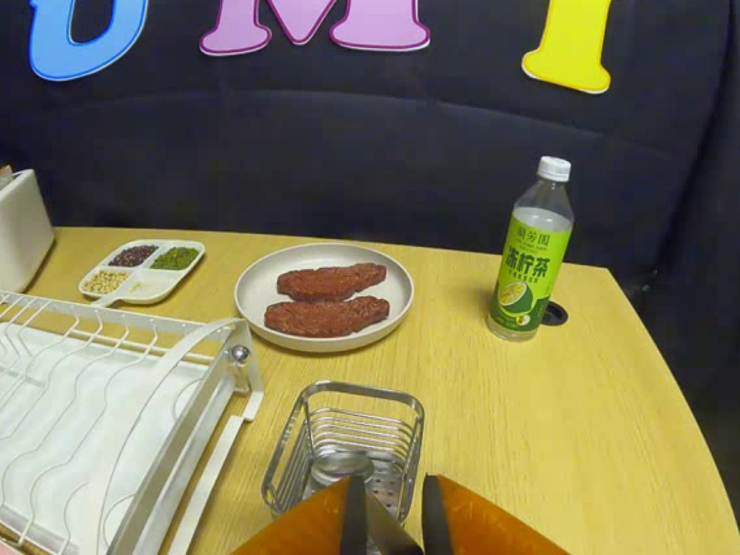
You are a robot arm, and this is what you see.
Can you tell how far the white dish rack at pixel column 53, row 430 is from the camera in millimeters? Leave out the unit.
276
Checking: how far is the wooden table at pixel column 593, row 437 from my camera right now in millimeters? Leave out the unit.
315
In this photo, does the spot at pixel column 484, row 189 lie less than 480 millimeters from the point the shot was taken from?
No
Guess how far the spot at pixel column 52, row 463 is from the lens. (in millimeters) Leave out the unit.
246
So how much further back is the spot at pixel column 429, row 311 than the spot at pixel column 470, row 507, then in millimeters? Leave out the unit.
374
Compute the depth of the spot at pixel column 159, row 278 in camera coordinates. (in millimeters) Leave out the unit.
504
